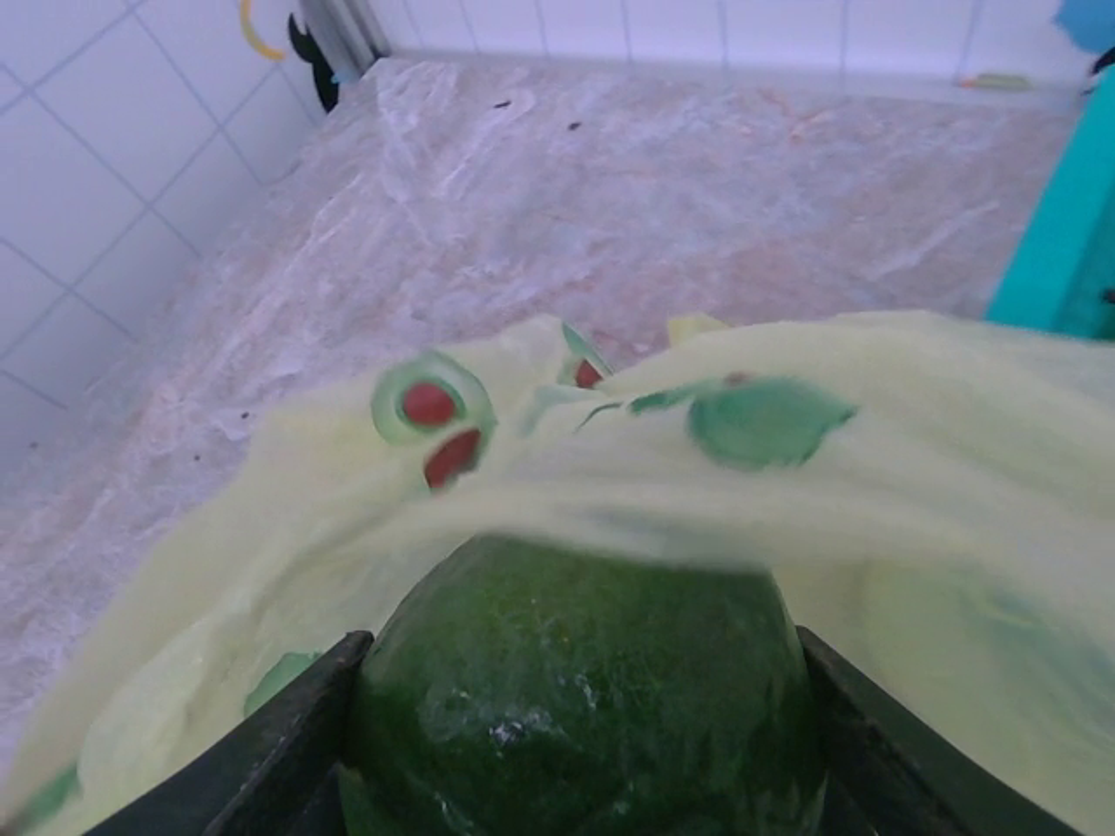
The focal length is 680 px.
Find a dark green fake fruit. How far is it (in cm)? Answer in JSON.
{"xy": [584, 664], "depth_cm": 7.0}
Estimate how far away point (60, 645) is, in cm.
35.1
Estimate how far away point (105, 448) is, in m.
0.420
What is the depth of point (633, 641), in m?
0.072
